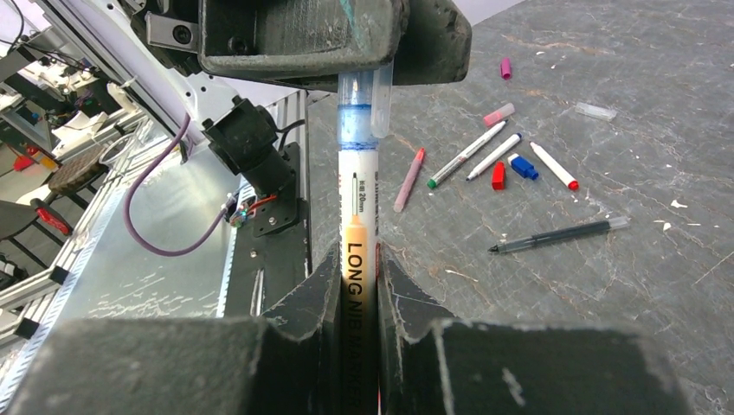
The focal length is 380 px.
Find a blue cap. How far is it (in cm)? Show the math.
Pixel: (521, 166)
Opposite edges: (511, 155), (535, 179)
Apparent size = √((535 − 511)² + (179 − 155)²) = 34 px
True size ≈ 3.8 cm
Distance = focal length × true size / apparent size = 380 × 3.8 / 34 = 42.5 cm
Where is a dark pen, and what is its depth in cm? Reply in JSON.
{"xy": [561, 234], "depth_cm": 33.6}
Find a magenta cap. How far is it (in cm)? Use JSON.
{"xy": [505, 67], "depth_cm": 53.4}
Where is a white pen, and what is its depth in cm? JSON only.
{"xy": [357, 216], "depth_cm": 10.1}
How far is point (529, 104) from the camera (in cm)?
47.4
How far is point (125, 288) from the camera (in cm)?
57.7
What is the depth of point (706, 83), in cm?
38.3
